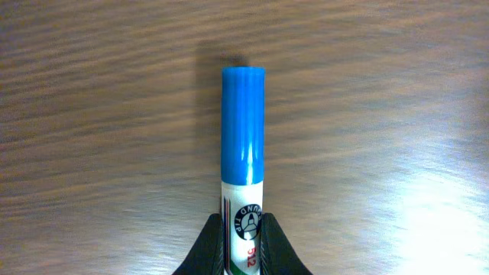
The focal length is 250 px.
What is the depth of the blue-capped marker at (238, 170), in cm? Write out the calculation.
Actual span ≈ 1.5 cm
Edges: (221, 170), (263, 170)
Span in the image = 263 - 221 = 42 px
Depth = focal length * actual span / span in the image = 250 * 1.5 / 42 = 8.9 cm
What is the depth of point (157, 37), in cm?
9.2
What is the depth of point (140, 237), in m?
0.11
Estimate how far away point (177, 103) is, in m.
0.10
